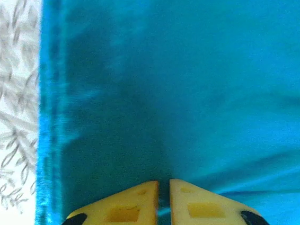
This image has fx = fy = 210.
**which direction should the robot hand go, and how much, to face the t-shirt near 200,83 straight on
Give it in cm. Roughly is fine.**
Right by 2 cm, up by 5 cm

